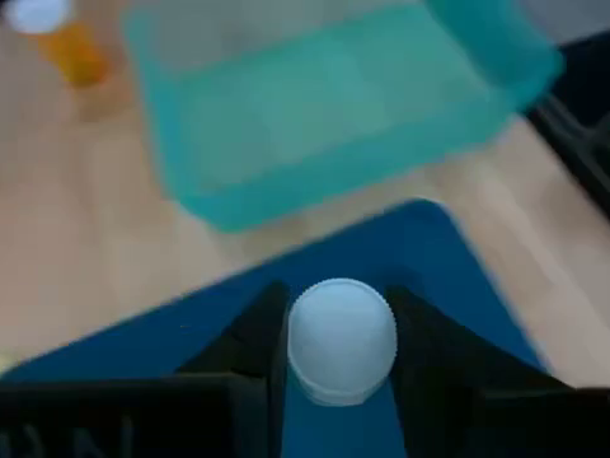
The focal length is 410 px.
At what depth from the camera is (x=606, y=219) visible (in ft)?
0.890

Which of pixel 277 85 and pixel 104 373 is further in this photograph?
pixel 277 85

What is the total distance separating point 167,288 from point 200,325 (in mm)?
83

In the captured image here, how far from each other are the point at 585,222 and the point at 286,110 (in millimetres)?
233

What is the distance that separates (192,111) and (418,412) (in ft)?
1.066

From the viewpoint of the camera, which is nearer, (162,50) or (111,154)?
(111,154)

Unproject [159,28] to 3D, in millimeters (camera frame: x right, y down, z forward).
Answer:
(-141, -194, 399)

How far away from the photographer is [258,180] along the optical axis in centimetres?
23.4

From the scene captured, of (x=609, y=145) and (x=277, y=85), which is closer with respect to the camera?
(x=609, y=145)

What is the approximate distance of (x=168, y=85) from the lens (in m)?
0.345

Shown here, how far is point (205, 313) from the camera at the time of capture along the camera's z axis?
0.210m

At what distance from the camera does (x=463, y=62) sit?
0.341 metres

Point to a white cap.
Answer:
(339, 381)

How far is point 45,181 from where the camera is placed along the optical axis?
1.096ft

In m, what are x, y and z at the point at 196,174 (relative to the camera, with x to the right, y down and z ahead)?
(-0.084, -0.042, 0.320)

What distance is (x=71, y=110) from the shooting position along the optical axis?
1.198 ft

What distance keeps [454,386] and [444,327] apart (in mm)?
17

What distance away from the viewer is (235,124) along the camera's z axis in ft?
1.110
